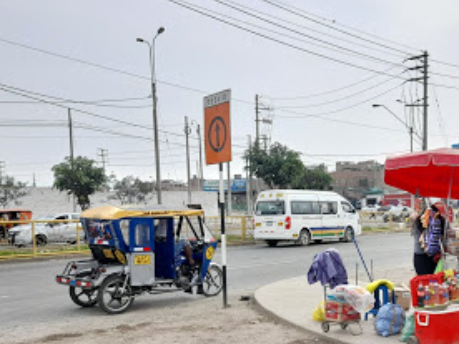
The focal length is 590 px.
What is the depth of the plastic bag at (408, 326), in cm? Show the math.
Endpoints: (413, 311), (405, 341)
Physical size ~ 38.1 cm
Size in pixels = sqrt((413 - 405)**2 + (341 - 311)**2) = 31 px
Depth = focal length * physical size / size in pixels = 590 * 38.1 / 31 = 725.1 cm
